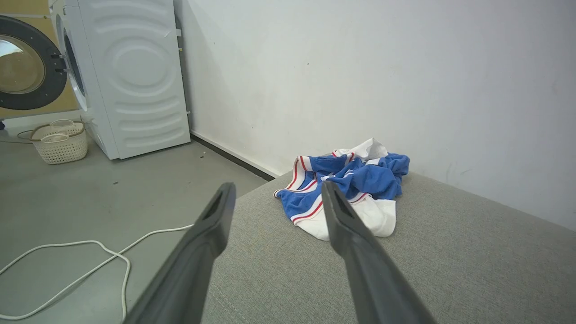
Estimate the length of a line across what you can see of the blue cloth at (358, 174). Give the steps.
True size: about 27.6 cm
Opposite edges: (274, 193), (408, 163)
Size in the image = sqrt((408 - 274)^2 + (193 - 163)^2) = 137 px
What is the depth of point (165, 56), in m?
1.235
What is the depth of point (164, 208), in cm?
97.9
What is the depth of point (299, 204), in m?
0.368
